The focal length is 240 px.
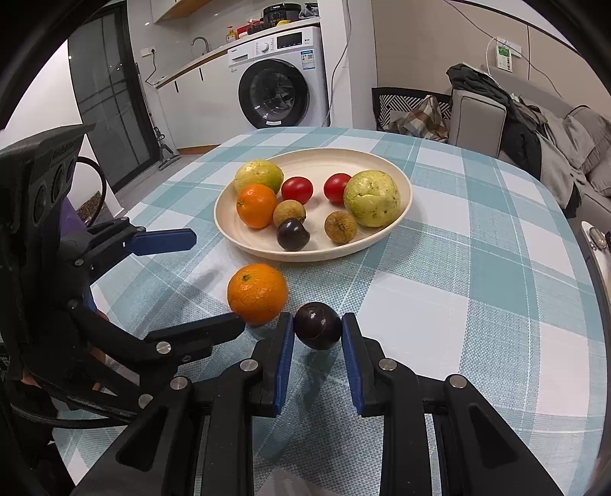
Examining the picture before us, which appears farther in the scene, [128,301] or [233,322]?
[128,301]

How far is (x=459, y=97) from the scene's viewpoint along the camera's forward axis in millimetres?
620

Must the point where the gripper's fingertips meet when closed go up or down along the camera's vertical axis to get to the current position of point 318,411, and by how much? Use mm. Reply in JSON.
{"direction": "down", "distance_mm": 52}

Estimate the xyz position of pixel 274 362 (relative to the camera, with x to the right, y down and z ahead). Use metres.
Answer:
(-0.016, 0.037, 0.079)

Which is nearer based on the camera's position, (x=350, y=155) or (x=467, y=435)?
(x=467, y=435)

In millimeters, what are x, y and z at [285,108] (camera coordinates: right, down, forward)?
(-215, -1040, 1326)

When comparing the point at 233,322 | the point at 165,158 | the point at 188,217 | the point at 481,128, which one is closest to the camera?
the point at 233,322

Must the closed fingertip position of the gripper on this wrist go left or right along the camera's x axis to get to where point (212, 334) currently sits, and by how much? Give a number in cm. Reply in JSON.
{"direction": "left", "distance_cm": 5.0}

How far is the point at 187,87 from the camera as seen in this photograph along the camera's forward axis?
1.392 m

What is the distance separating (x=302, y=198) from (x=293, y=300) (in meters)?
0.119

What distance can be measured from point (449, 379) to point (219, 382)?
0.251 feet

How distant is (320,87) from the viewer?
105.3cm

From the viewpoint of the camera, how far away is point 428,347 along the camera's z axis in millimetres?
137

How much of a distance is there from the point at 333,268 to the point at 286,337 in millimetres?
101

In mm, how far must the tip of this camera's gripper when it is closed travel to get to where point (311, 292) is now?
50

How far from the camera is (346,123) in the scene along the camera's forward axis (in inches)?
46.84

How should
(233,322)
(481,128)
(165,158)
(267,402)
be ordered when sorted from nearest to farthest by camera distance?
(267,402) < (233,322) < (481,128) < (165,158)

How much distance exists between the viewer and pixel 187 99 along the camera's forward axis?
1.507 metres

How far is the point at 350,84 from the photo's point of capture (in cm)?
99.6

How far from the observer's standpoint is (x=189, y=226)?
0.841ft

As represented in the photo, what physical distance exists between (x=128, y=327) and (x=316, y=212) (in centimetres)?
22.6

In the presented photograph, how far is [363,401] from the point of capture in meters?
0.063

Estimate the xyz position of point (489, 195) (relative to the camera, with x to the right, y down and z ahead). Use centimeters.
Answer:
(24.5, -9.4, 25.3)

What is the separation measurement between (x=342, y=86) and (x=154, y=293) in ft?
4.396

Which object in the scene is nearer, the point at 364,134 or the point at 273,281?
the point at 273,281

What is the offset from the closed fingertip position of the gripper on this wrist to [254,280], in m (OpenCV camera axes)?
(-0.040, -0.025, 0.016)

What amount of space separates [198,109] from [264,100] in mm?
789
